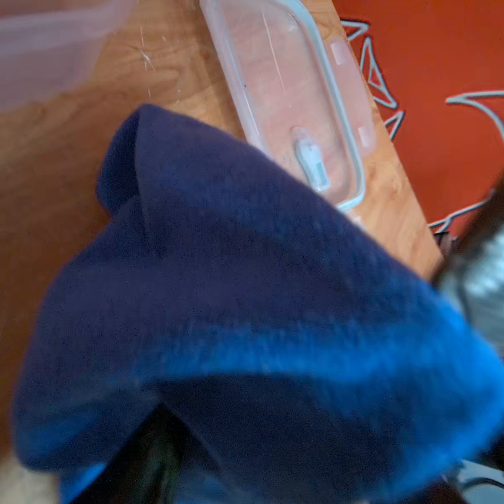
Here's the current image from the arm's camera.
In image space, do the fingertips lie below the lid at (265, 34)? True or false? True.
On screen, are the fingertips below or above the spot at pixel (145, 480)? Above.
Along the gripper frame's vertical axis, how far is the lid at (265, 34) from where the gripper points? Up 0.131m.
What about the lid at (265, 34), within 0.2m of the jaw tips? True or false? False.
